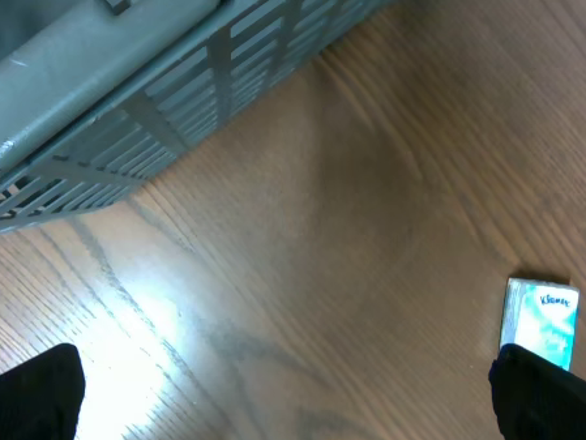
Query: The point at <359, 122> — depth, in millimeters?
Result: It's roughly 366 millimeters from the lens.
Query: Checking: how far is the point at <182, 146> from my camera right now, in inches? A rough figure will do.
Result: Its depth is about 12 inches.
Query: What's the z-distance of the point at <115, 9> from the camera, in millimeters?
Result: 112 millimeters from the camera.
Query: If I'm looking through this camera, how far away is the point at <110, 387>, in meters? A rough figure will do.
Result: Roughly 0.34 meters from the viewpoint.
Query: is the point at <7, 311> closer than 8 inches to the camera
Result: no
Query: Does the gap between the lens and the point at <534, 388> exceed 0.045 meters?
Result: yes
